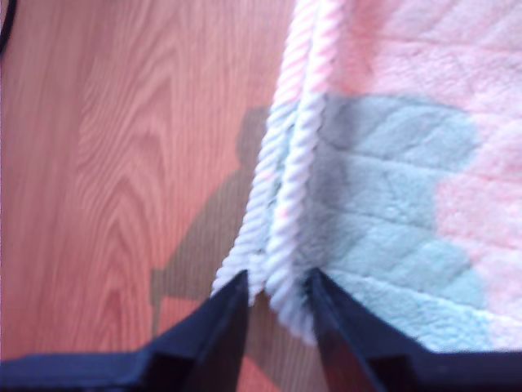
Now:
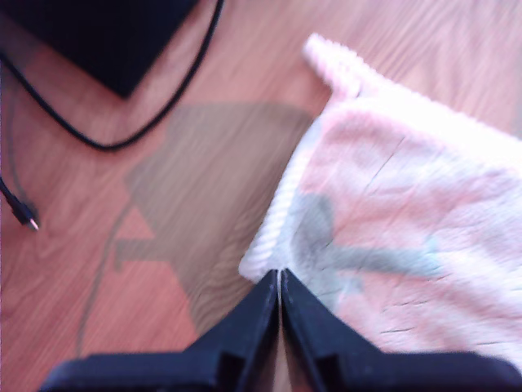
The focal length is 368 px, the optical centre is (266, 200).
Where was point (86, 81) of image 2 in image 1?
out of view
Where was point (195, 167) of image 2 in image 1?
[41, 62]
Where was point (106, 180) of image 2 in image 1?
out of view
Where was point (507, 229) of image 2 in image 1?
out of view
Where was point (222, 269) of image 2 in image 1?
[84, 142]
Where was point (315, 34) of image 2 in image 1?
out of view
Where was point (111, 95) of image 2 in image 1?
out of view
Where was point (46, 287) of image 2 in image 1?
out of view
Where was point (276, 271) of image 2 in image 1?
on the gripper
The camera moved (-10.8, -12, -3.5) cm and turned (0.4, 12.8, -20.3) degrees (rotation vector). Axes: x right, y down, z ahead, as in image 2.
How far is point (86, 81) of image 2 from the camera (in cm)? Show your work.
Same point in image 1: out of view, so can't triangulate
Depth by eye ≈ 26.6 cm
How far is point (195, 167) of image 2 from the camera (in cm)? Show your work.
Same point in image 1: (41, 62)
Lens distortion: small
With the camera's turn undone = (41, 62) rotated by (-0.4, -12.8, 20.3) degrees = (-11, -54)
Shift in y = -54 − 167 = -221 px
Pixels from centre = -54 − 200 = -254 px
Depth = (focal length × move down − pixels from centre × move ahead) ÷ shift = (368 × (-12) − (-254) × (-3.5)) ÷ (-221) = (-4416 − 889) ÷ (-221) = -5305 ÷ (-221) = 24.0 cm
